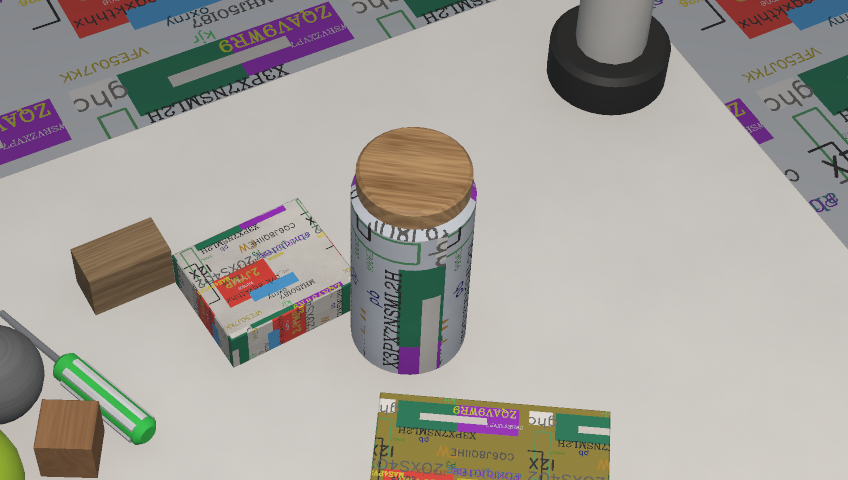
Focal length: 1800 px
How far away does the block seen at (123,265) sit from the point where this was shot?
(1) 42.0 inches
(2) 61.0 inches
1
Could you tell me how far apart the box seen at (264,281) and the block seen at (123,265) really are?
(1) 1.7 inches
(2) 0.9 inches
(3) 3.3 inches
3
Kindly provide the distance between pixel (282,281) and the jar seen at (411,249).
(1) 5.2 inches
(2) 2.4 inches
1
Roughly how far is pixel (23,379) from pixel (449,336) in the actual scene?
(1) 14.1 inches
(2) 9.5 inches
2
